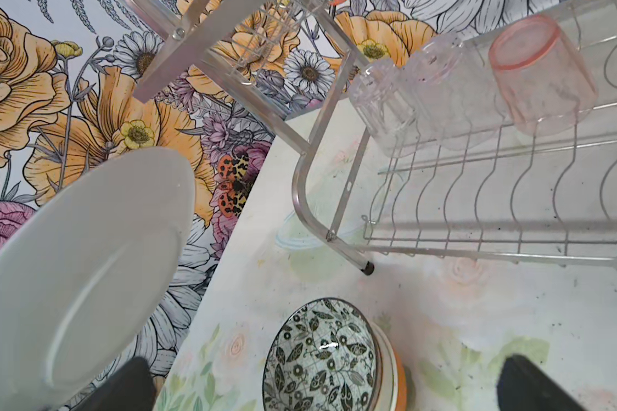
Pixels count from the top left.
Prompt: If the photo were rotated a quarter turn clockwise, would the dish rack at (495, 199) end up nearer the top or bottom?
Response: Bottom

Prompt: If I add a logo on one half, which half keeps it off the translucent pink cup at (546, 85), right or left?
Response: Left

